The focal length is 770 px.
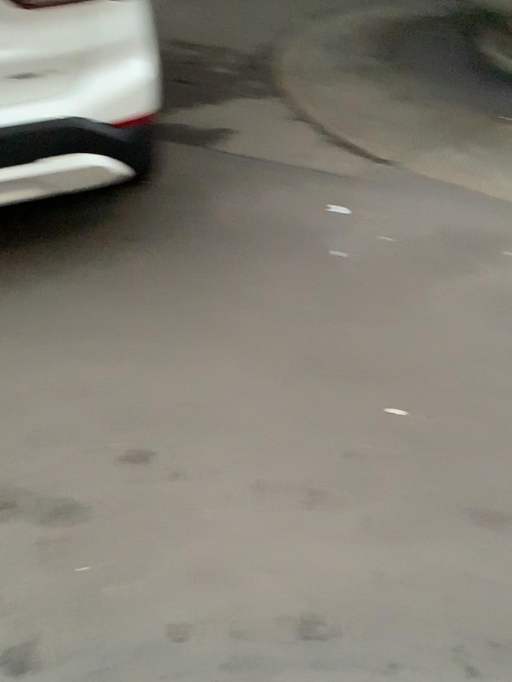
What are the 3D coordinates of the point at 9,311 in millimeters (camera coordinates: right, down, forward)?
(-803, -99, 2509)

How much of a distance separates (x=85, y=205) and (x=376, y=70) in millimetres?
2280

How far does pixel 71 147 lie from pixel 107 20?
434 millimetres

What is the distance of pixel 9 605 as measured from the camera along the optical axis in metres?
1.59

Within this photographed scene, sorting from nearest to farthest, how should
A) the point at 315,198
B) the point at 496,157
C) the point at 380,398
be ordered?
1. the point at 380,398
2. the point at 315,198
3. the point at 496,157

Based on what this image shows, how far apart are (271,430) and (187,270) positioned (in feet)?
2.95

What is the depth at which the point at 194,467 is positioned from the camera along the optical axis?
1.90 metres

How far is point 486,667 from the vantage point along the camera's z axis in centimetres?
145

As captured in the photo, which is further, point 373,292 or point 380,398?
point 373,292

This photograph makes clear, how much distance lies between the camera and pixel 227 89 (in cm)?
443

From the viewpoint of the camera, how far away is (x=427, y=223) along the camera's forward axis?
2.97 meters

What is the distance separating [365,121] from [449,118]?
433 millimetres

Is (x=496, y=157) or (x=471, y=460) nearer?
(x=471, y=460)

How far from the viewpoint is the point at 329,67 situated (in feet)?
15.4

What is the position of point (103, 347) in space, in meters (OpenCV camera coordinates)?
(-0.46, 0.02, 2.32)

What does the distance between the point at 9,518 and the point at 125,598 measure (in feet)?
1.22

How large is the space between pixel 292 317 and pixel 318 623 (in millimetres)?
1106

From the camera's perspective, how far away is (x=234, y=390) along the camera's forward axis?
7.03 ft

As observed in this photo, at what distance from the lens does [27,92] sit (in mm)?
2446

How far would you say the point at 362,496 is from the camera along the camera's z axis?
1814 mm

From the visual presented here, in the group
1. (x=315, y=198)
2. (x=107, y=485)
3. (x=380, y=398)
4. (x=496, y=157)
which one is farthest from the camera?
(x=496, y=157)

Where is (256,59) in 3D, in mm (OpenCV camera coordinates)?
(5, -1817, 4899)
